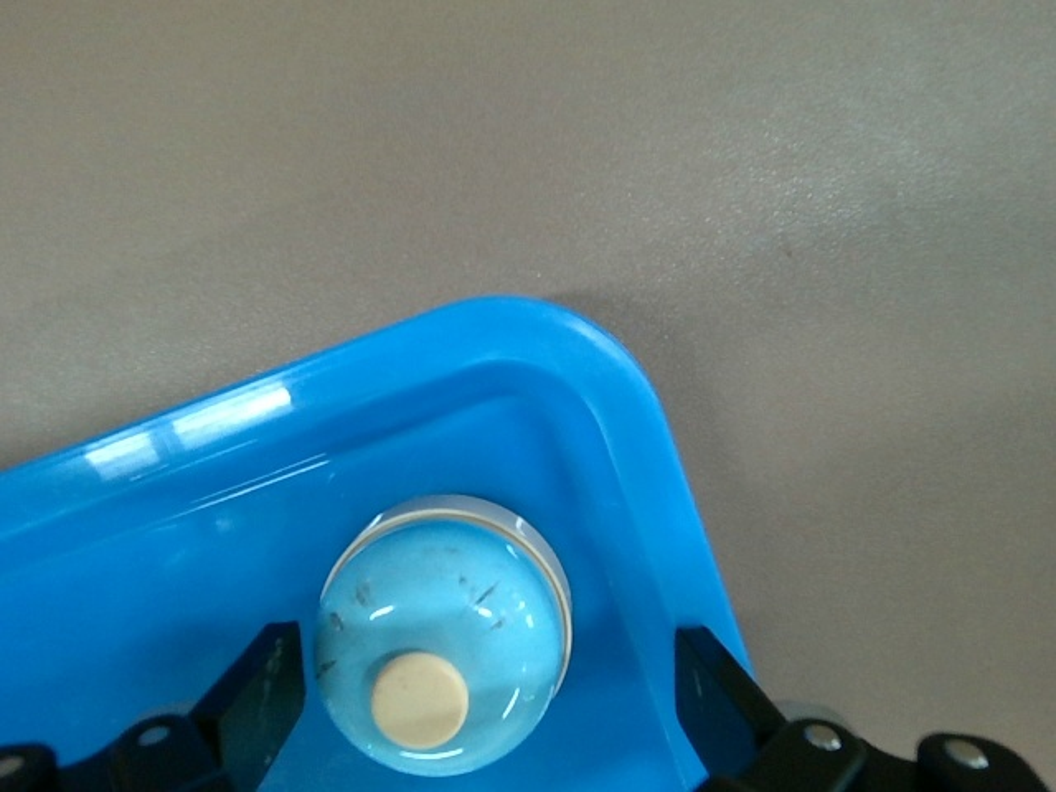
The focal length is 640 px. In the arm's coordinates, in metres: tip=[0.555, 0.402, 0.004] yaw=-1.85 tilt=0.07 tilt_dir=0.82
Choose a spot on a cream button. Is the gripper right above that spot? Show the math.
Cream button: at (419, 697)
Spot straight below the gripper: (489, 631)
Offset right in the image ~ -0.011 m
Offset up in the image ~ 0.002 m
Image right, in the arm's axes = (cos(yaw), sin(yaw)) = (cos(-1.85), sin(-1.85)) = (-0.276, -0.961)
Image up, in the arm's axes = (-sin(yaw), cos(yaw)) = (0.961, -0.276)
Move = offset right * image right + offset up * image up = -0.011 * (-0.276, -0.961) + 0.002 * (0.961, -0.276) = (0.005, 0.010) m
Target = tip + move = (0.555, 0.402) + (0.005, 0.010) = (0.560, 0.412) m
Distance to move = sqrt(0.005**2 + 0.010**2) = 0.011 m
Lined up (within 0.02 m)? 0.011 < 0.02, so yes
